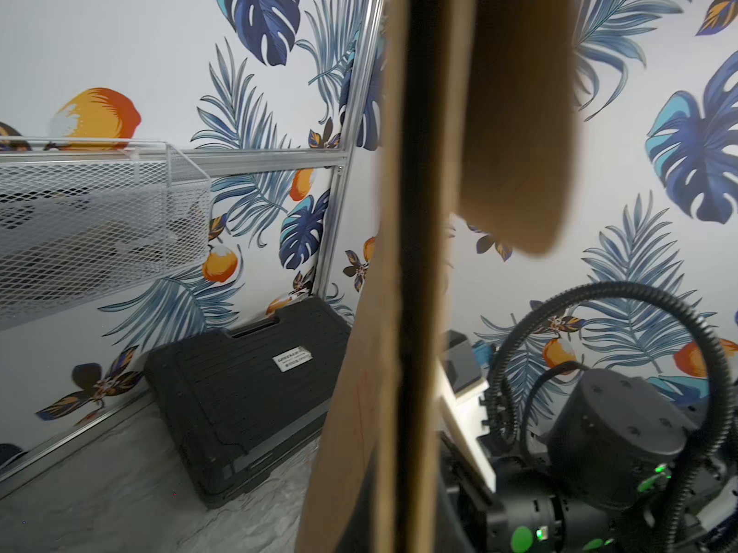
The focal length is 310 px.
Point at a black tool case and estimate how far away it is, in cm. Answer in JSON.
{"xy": [244, 411], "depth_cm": 49.7}
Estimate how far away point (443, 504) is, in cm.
6.3
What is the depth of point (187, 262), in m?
0.39
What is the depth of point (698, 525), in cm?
20.4
